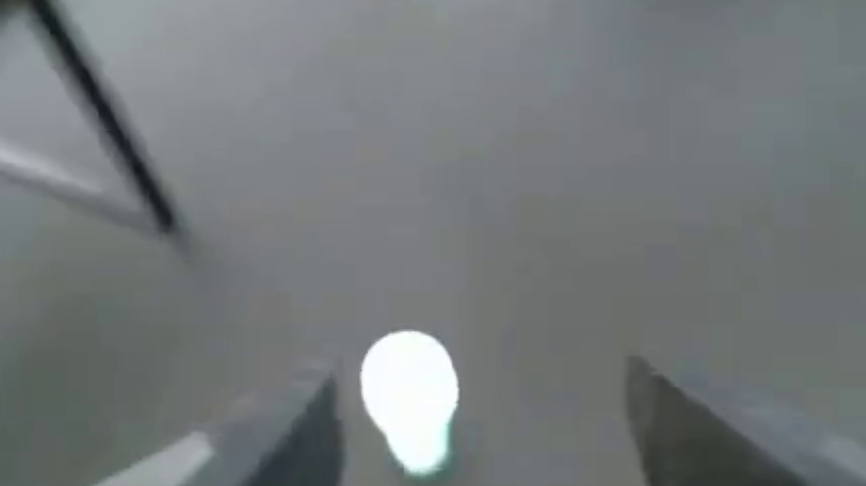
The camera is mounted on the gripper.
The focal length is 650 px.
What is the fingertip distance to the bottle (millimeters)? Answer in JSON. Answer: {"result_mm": 82}
